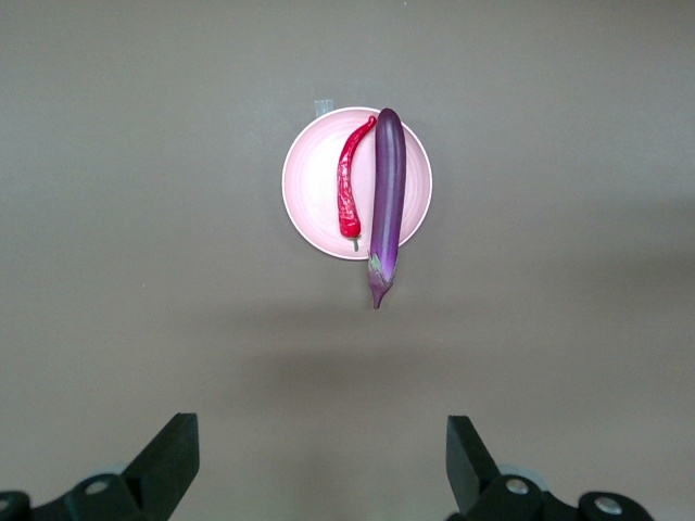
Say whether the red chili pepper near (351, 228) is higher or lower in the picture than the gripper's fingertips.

Higher

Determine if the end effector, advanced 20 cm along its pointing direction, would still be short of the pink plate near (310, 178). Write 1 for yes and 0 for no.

1

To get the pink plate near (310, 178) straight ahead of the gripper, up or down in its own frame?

Up

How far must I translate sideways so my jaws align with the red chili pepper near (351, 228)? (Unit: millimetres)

10 mm to the right

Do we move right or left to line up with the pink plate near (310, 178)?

Left

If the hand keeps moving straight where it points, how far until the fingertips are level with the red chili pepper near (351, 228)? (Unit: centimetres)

39.9 cm

